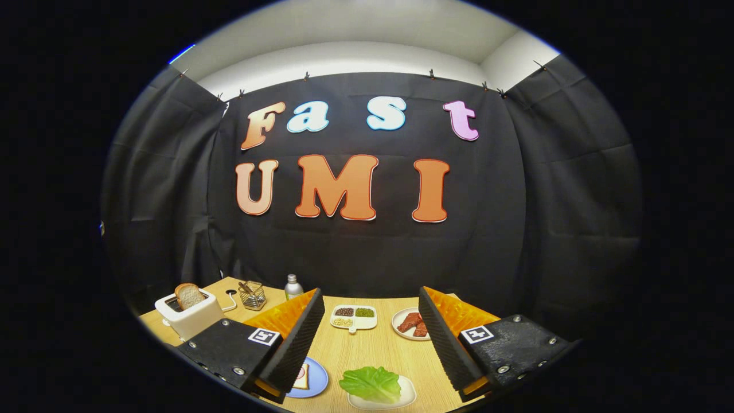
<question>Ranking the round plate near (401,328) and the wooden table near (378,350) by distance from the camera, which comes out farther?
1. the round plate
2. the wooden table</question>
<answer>1. the round plate</answer>
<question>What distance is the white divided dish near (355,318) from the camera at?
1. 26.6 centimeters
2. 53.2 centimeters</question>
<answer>2. 53.2 centimeters</answer>
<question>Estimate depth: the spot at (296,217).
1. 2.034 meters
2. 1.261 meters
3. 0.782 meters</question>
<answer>3. 0.782 meters</answer>
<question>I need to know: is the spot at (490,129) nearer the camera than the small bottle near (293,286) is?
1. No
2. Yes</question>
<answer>1. No</answer>
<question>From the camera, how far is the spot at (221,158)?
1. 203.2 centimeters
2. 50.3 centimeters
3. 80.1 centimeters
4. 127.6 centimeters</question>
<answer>3. 80.1 centimeters</answer>
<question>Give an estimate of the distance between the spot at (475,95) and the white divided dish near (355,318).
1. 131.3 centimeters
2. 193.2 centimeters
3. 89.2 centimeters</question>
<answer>1. 131.3 centimeters</answer>
